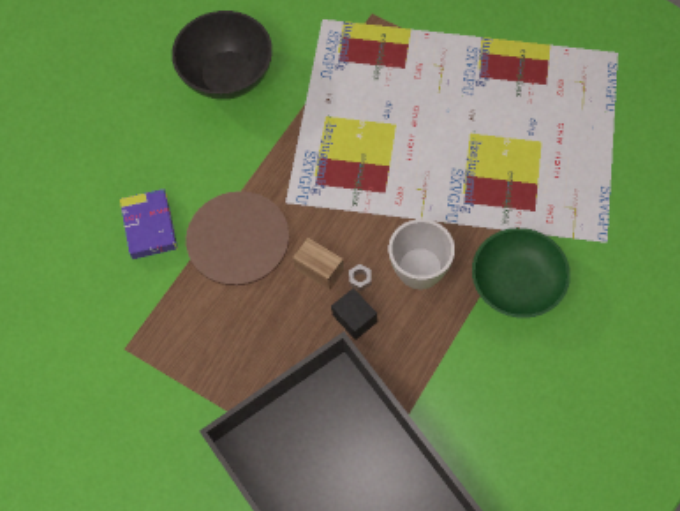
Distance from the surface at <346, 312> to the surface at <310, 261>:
2.2 in
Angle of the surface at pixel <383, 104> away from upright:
90°
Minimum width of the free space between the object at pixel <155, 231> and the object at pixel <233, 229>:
0.3 in
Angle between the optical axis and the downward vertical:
25°
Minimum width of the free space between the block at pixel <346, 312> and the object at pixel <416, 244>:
1.4 in
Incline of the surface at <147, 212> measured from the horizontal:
0°
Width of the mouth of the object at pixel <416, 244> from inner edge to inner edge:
2.0 in
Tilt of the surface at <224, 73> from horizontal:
0°
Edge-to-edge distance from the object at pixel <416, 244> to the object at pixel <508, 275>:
0.8 in
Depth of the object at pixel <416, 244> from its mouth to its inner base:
1.5 in
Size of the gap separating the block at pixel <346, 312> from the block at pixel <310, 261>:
0.8 in
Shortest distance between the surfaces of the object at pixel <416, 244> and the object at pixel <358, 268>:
0.8 in
